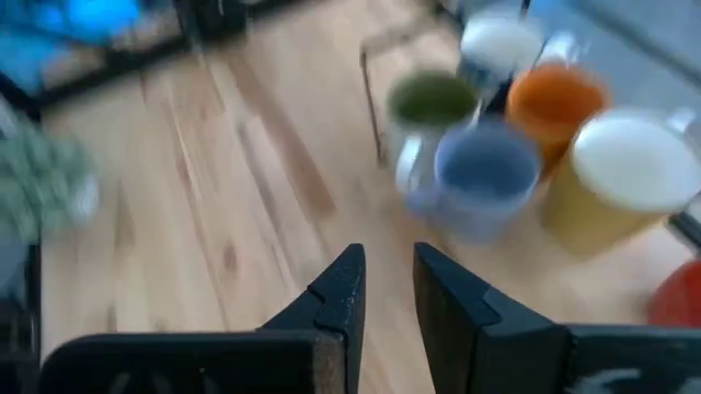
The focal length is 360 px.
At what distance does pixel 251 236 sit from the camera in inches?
18.44

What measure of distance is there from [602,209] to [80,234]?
636 millimetres

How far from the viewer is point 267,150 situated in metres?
0.537

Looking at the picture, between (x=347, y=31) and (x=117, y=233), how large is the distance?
0.504 metres

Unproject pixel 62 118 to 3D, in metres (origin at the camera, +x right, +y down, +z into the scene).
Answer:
(-0.536, -0.145, 0.641)

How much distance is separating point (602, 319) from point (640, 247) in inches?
3.40

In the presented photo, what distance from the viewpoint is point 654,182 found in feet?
0.846

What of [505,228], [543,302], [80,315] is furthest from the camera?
[80,315]

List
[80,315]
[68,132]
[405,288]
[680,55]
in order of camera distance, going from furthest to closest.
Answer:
[68,132]
[680,55]
[80,315]
[405,288]

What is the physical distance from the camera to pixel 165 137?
0.581 m

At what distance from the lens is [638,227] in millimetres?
272

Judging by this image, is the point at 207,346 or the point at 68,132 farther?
the point at 68,132

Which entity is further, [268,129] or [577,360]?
[268,129]

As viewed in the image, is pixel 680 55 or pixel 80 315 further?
pixel 680 55

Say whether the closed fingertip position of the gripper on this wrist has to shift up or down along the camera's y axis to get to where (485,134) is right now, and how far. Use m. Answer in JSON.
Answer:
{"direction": "up", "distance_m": 0.078}

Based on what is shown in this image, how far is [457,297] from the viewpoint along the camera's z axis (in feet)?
0.231

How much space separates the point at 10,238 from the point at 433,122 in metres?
0.526

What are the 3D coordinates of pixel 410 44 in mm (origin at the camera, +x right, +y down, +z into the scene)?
(92, -265, 608)

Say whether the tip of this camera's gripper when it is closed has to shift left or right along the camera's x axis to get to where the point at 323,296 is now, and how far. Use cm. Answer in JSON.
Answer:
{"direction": "left", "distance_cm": 1.7}

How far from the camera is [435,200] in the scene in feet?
1.050

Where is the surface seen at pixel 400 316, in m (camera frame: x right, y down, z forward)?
(0.048, 0.131, 0.393)

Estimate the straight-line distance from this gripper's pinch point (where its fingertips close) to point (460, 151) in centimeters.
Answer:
26.0

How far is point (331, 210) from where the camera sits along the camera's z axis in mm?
471

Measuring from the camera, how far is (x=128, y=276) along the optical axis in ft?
1.523

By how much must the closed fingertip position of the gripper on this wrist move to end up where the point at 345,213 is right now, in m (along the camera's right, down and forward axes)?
(-0.025, 0.002, 0.356)

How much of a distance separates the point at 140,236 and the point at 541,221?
0.512 m

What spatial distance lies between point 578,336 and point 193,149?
0.599 meters
